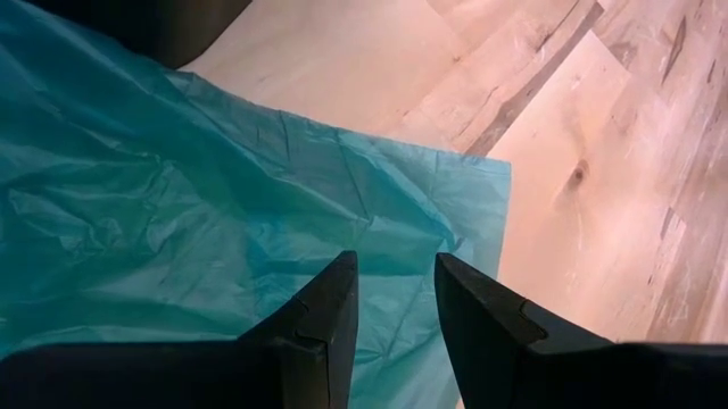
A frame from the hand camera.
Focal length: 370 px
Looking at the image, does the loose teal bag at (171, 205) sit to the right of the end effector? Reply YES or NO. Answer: NO
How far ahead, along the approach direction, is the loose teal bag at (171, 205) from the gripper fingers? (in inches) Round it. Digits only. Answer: 1
